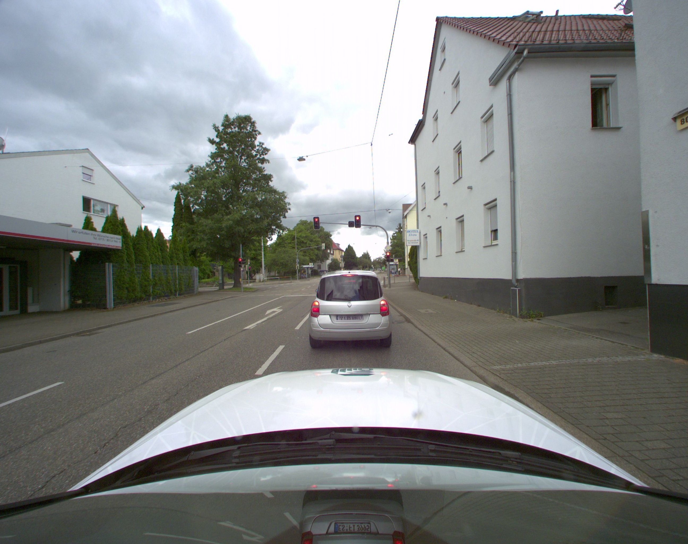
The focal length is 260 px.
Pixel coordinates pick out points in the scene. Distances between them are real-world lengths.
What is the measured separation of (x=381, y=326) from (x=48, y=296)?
16.1 metres

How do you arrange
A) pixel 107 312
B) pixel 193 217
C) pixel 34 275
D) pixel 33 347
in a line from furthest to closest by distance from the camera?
pixel 193 217
pixel 34 275
pixel 107 312
pixel 33 347

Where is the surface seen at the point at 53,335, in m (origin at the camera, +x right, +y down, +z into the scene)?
(-8.24, 1.79, 7.19)

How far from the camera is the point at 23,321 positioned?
8.94 m

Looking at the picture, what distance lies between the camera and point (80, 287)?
41.4ft

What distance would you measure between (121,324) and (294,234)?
53837 mm

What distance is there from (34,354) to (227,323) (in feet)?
12.9

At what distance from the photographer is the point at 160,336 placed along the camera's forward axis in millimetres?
6831

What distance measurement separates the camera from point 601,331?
5.18 metres

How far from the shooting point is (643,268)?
4031 millimetres

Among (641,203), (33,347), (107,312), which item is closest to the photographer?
(641,203)

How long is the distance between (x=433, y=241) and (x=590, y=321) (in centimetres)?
834

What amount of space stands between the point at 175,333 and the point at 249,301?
8.04 meters

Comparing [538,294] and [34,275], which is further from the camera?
[34,275]

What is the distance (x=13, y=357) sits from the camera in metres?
5.47

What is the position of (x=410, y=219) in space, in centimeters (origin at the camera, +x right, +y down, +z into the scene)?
(958, -772, 3980)

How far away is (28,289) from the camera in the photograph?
1145 centimetres

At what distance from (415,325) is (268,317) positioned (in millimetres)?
4867

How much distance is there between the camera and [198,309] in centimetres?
1226

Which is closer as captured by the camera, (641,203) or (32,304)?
(641,203)

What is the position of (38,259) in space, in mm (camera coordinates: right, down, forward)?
(-14446, -508, 11969)

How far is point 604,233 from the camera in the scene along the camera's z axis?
7.02 m
